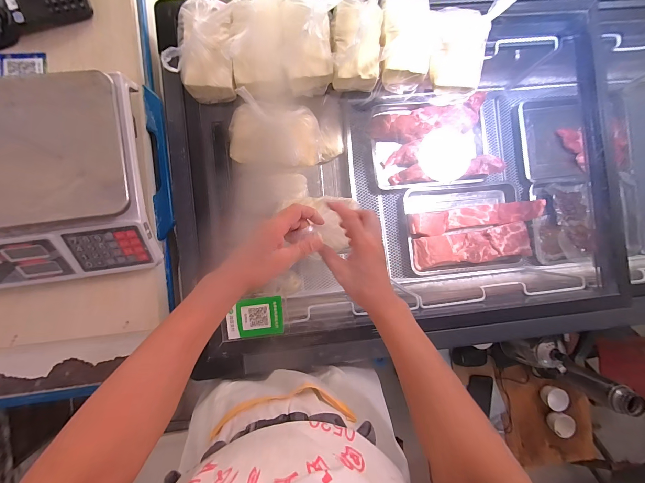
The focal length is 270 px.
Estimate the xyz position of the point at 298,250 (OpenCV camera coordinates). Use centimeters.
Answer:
(-3.3, 1.3, 37.9)

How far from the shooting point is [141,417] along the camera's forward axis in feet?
0.942

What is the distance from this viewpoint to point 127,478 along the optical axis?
27.8 cm

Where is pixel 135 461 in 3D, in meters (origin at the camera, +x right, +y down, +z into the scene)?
(-0.194, 0.229, 0.286)

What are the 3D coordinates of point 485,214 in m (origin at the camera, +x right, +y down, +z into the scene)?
(0.566, -0.096, 0.956)

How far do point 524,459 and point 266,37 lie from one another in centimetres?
157.6

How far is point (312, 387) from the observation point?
0.448m

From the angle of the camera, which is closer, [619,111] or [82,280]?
[82,280]

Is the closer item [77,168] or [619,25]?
[77,168]

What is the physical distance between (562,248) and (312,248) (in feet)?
3.457

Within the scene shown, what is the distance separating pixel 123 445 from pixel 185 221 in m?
0.406

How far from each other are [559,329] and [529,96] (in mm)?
774

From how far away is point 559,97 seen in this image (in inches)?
36.41

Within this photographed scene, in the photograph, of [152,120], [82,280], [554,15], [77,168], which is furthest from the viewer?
[554,15]

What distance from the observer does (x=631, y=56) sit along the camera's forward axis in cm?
87.9

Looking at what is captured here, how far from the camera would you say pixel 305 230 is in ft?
1.358

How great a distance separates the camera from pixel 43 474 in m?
0.240

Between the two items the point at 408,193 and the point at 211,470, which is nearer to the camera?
the point at 211,470

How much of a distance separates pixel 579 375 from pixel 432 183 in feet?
2.770

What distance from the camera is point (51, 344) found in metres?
0.512

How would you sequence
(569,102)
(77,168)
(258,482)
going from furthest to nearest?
(569,102) → (77,168) → (258,482)

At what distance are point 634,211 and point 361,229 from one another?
4.182ft

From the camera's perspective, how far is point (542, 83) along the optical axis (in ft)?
3.008
